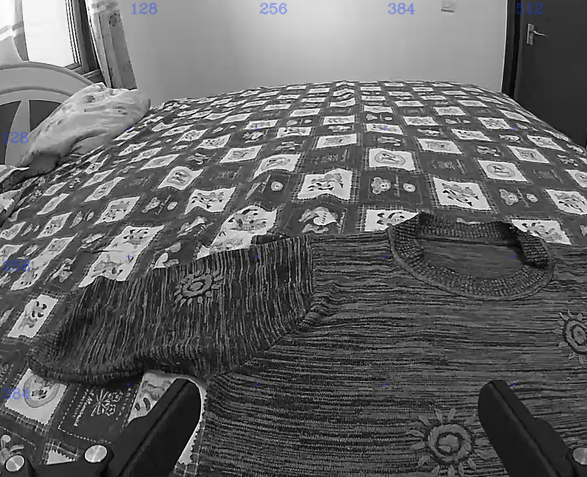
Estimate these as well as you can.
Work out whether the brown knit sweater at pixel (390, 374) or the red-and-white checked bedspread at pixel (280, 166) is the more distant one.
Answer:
red-and-white checked bedspread
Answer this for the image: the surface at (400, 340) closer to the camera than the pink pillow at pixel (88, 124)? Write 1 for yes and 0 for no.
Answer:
1
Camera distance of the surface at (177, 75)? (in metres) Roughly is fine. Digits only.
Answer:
2.11
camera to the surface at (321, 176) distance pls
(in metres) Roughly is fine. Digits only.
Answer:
0.52
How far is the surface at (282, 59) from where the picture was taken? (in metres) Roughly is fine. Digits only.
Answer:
2.05
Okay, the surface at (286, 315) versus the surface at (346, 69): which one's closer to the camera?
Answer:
surface at (286, 315)
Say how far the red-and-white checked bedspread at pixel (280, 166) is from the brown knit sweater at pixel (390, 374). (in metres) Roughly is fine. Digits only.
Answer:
0.42
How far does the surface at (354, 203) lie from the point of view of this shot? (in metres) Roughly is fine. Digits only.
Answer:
0.44
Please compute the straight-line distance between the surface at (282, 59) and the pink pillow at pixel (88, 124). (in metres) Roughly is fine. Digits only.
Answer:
1.41
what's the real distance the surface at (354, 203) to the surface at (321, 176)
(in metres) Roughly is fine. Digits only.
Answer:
0.10
